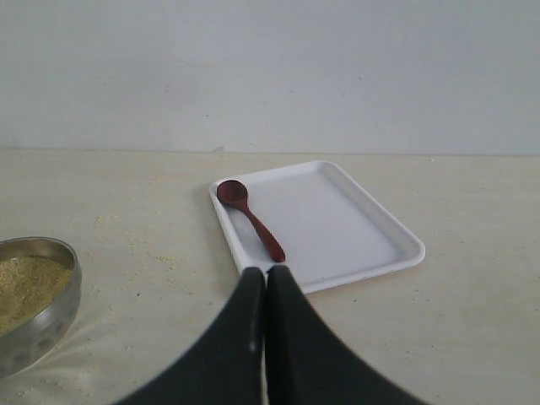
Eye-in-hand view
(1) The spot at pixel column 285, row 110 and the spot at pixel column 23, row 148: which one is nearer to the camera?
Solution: spot at pixel column 285, row 110
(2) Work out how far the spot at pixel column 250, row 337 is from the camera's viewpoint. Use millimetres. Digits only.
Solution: 80
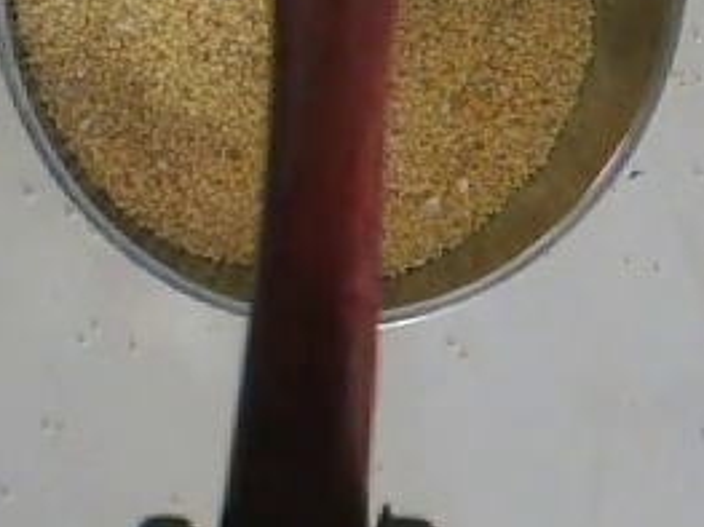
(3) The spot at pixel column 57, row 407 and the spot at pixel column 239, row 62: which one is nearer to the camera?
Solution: spot at pixel column 239, row 62
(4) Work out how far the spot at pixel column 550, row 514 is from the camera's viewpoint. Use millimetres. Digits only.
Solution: 360
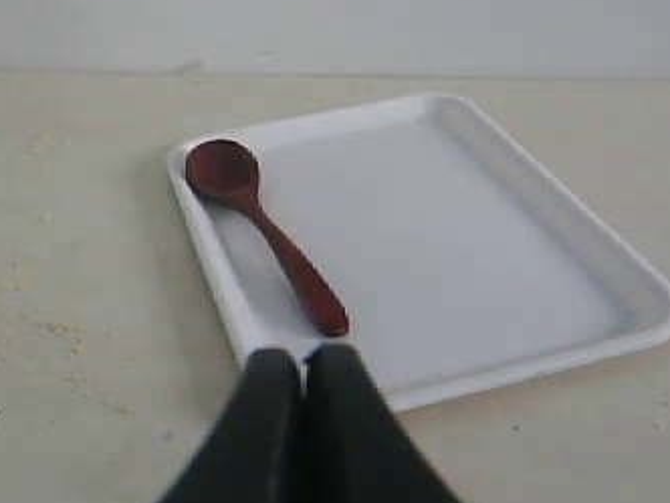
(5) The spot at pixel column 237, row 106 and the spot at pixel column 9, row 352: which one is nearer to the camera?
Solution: spot at pixel column 9, row 352
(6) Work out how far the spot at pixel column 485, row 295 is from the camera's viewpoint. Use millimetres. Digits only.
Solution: 478
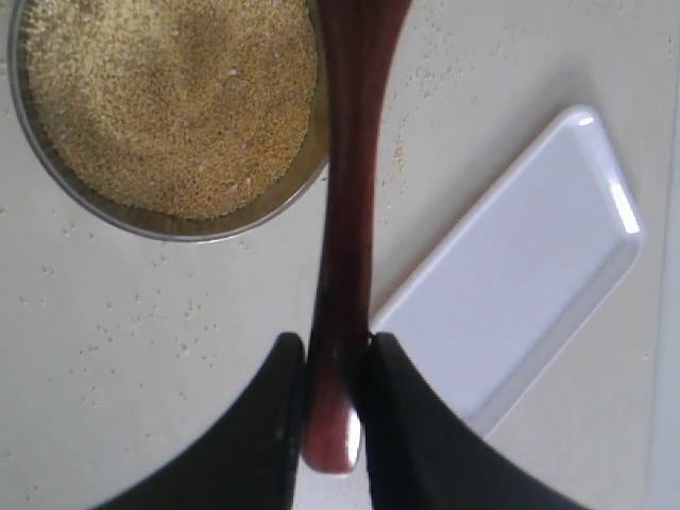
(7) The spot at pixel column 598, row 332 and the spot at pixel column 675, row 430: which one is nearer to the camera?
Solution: spot at pixel column 598, row 332
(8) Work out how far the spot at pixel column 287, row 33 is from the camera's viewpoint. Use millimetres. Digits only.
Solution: 249
